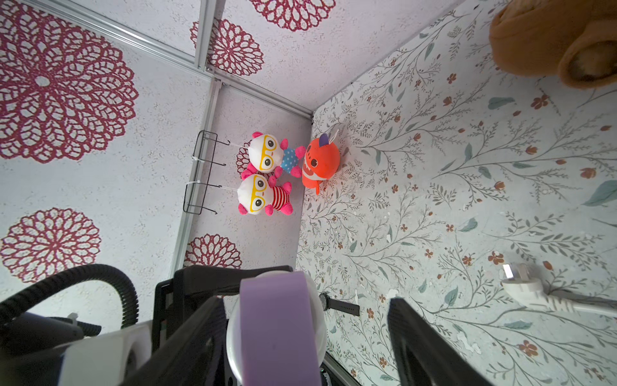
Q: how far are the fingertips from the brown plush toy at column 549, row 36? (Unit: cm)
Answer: About 35.4 centimeters.
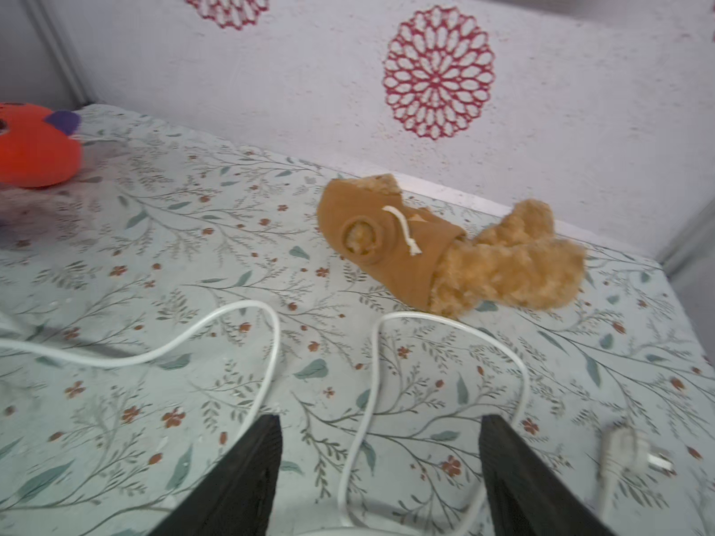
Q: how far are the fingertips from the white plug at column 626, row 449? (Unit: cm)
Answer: About 29.8 centimeters.
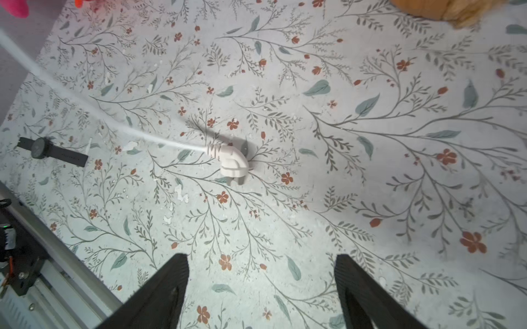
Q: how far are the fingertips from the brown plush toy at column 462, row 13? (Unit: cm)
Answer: About 29.2 centimeters.
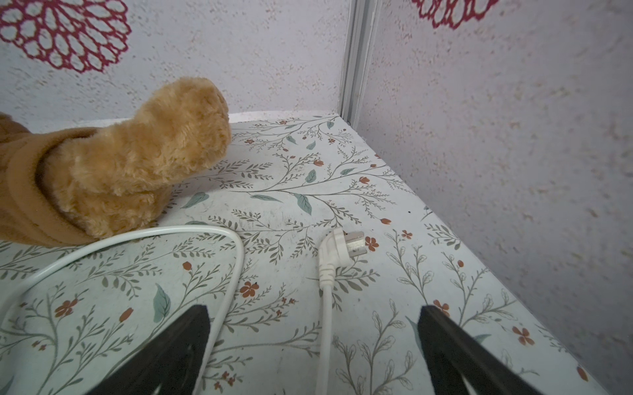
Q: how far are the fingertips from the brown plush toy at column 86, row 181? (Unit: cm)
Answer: About 20.1 centimeters.
